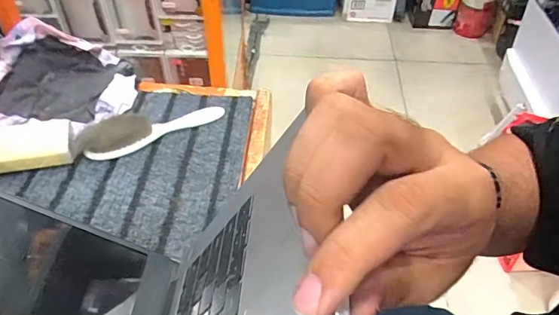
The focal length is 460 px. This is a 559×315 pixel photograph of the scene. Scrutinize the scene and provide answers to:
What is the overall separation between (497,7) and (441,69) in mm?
372

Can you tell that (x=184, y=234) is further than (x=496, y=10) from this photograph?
No

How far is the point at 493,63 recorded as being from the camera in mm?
2075

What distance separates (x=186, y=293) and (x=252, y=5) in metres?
2.168

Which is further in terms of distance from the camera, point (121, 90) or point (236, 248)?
point (121, 90)

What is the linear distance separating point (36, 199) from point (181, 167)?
5.19 inches

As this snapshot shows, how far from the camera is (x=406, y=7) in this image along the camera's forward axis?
7.225 ft

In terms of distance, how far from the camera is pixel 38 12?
99.3cm

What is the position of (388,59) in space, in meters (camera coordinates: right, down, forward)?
(0.475, -0.429, 2.009)

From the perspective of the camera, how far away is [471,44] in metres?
2.132

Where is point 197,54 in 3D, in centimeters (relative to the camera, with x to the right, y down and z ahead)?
(-19.1, -23.8, 106.7)

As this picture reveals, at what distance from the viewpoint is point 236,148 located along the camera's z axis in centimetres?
47.2

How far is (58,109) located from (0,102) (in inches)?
2.37

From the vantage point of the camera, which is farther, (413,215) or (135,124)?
(135,124)

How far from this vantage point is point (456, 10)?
2147mm

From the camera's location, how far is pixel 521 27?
159.8cm

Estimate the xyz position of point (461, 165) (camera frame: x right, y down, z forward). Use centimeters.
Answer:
(7.0, 0.3, 17.6)

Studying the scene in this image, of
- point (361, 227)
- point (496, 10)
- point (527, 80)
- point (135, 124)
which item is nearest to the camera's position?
point (361, 227)

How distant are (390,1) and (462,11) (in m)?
0.333

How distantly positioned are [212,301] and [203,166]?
0.217 m

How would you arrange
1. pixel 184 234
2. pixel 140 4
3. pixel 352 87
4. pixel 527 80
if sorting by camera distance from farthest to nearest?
pixel 527 80
pixel 140 4
pixel 184 234
pixel 352 87

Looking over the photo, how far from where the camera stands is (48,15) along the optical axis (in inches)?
39.38

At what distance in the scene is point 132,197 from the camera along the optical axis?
1.396 feet
